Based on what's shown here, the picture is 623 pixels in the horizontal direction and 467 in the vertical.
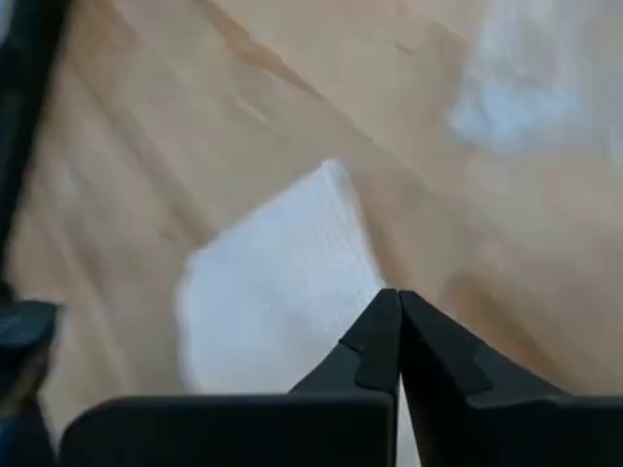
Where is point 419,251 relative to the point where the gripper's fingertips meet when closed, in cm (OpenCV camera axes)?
(1.5, -1.3, 3.7)

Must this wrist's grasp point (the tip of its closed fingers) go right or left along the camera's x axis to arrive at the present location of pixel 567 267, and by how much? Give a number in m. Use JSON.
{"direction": "right", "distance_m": 0.050}

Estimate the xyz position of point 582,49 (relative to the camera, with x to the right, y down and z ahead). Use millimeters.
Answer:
(76, -52, 110)

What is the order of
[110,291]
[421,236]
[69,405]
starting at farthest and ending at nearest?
[69,405], [110,291], [421,236]

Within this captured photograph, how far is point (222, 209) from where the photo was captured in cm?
22.1

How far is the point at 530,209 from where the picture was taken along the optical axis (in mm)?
119

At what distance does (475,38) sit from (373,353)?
0.112 meters

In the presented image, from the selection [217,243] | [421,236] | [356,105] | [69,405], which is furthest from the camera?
[69,405]

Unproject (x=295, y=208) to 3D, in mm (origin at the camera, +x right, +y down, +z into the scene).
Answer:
(-6, -11, 185)

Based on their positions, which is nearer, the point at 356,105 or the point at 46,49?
the point at 356,105

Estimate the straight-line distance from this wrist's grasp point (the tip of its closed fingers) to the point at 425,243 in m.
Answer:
0.042

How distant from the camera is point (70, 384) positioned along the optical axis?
14.02 inches

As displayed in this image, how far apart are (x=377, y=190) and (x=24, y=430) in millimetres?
178

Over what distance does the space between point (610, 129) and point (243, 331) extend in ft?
0.563

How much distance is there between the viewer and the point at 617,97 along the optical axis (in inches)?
4.09

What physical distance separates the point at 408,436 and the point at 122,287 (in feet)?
0.732

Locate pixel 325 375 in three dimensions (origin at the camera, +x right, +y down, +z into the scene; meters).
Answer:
(0.002, 0.022, 0.064)

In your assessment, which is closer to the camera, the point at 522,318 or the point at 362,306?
the point at 522,318

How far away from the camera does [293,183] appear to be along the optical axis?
0.612ft

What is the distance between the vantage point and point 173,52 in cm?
25.7

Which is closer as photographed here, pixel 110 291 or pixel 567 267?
pixel 567 267

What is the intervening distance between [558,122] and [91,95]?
0.330 m

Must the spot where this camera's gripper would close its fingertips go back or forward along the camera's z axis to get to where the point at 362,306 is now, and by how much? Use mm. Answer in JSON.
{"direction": "forward", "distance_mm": 53}

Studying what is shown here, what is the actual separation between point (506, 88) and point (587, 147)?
0.100 feet

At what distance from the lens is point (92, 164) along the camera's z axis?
330 millimetres

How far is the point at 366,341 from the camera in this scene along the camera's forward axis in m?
0.075

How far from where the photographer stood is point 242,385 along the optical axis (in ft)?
0.684
